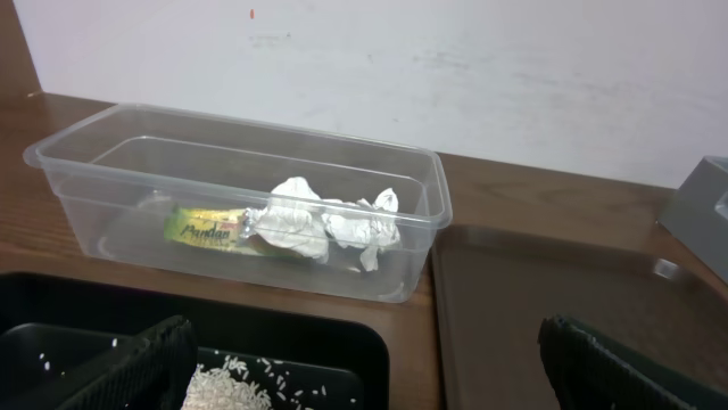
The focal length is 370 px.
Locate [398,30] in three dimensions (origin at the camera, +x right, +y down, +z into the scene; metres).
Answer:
(0.046, -0.252, 0.529)

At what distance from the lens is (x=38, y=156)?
10.38 inches

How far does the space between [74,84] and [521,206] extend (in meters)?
0.714

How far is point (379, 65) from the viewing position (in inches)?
21.86

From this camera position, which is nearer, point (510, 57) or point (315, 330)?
point (315, 330)

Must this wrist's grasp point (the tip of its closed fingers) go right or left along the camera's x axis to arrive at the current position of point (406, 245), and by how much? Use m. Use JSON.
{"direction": "right", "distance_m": 0.032}

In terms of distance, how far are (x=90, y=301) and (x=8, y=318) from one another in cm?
5.4

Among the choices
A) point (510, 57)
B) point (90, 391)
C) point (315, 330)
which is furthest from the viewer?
point (510, 57)

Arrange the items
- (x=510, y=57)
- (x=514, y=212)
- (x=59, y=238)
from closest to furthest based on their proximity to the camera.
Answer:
(x=59, y=238) → (x=514, y=212) → (x=510, y=57)

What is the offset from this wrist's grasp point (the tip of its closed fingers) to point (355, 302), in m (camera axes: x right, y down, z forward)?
(-0.009, 0.050, 0.225)

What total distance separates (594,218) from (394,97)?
0.336 m

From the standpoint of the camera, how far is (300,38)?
54.0cm

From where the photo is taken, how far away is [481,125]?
23.50 inches

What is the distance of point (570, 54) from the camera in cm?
53.7

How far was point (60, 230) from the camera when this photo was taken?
341 mm

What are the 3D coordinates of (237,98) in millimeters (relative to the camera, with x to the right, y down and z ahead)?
(-207, -171, 589)

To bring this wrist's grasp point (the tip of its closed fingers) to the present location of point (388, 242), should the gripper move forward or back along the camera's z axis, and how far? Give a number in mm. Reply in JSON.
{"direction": "forward", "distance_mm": 192}

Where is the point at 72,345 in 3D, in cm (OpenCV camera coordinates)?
(-19.9, 9.5, 24.7)

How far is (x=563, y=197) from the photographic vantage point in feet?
1.788

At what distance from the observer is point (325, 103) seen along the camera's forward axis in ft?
1.929

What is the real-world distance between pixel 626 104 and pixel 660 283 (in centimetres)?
30.8

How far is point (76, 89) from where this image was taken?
591mm

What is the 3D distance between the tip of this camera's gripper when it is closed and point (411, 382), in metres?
0.195

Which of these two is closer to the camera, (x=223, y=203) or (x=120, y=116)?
(x=223, y=203)

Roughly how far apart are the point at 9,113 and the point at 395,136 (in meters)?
0.569

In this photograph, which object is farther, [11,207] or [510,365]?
[11,207]

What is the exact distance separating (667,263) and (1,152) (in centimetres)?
78.9
